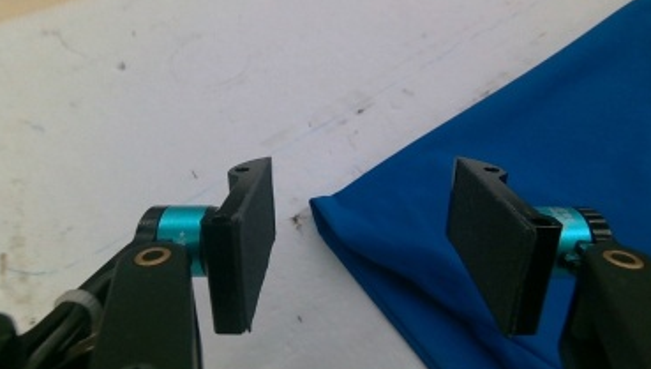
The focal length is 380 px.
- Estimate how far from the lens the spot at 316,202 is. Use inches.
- Looks like 6.9 inches.
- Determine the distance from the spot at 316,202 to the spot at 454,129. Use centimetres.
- Around 8.6 centimetres.
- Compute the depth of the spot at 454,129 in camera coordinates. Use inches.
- Estimated at 8.0 inches.
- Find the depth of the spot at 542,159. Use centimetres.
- Around 19.4 centimetres.
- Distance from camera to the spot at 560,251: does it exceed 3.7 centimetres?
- Yes.
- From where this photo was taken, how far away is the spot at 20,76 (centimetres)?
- Estimated at 23.2 centimetres.
